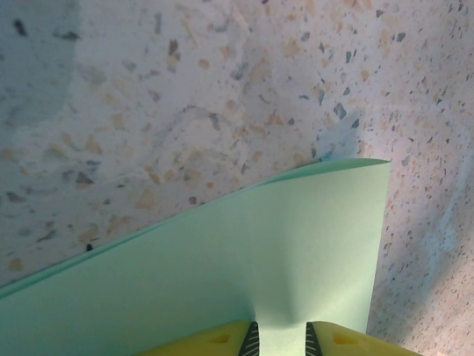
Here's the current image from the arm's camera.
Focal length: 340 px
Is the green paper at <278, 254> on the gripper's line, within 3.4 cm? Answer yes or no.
Yes.
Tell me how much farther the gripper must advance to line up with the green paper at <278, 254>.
Approx. 0.6 cm.
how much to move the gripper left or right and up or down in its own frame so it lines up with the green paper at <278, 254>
Left: 0.1 cm, up: 2.3 cm.
